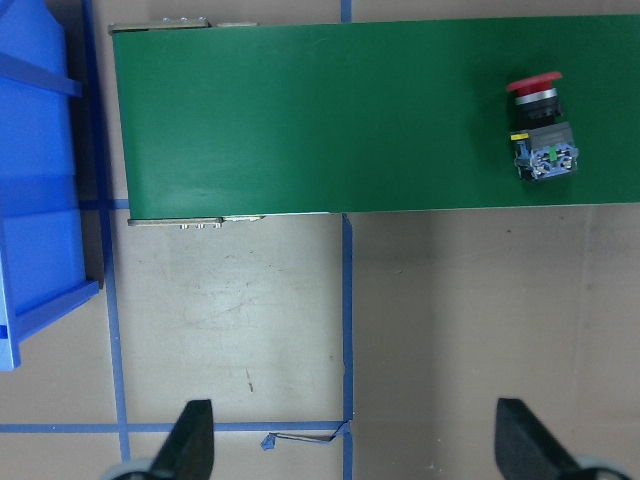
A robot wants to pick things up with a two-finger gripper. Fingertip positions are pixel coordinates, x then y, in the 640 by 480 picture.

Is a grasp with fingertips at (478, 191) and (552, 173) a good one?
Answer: No

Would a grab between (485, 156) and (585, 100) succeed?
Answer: Yes

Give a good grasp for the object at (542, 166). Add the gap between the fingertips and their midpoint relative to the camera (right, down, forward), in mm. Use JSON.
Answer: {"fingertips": [[498, 137], [574, 122]], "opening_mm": 61, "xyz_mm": [172, -90, 372]}

